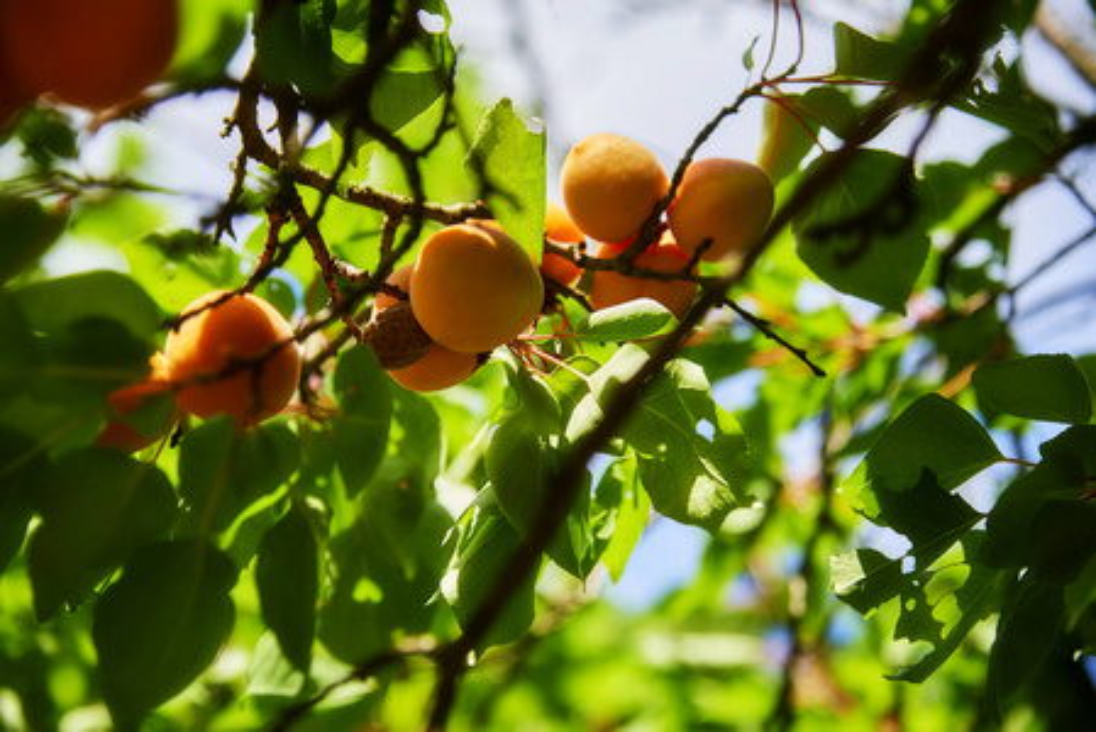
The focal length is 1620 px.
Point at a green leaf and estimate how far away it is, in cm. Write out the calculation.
Location: (162, 625)
Edges: (113, 716), (208, 545)
Apparent size = sqrt((208 - 113)^2 + (716 - 545)^2) = 196 px
Physical size ≈ 5.7 cm
Depth = focal length * physical size / apparent size = 1620 * 5.7 / 196 = 47.1 cm
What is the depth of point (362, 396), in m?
0.501
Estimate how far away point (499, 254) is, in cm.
54.1
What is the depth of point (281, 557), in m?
0.484
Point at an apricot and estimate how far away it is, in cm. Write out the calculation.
Location: (233, 357)
Edges: (184, 318), (289, 401)
Apparent size = sqrt((289 - 184)^2 + (401 - 318)^2) = 134 px
Physical size ≈ 4.2 cm
Depth = focal length * physical size / apparent size = 1620 * 4.2 / 134 = 50.8 cm
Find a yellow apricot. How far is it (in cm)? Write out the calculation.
Location: (474, 289)
Edges: (416, 259), (535, 318)
Apparent size = sqrt((535 - 416)^2 + (318 - 259)^2) = 133 px
Physical size ≈ 4.4 cm
Depth = focal length * physical size / apparent size = 1620 * 4.4 / 133 = 53.6 cm
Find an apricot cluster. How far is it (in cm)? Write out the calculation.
Location: (684, 228)
Edges: (565, 203), (765, 225)
Apparent size = sqrt((765 - 565)^2 + (225 - 203)^2) = 201 px
Physical size ≈ 7.5 cm
Depth = focal length * physical size / apparent size = 1620 * 7.5 / 201 = 60.4 cm
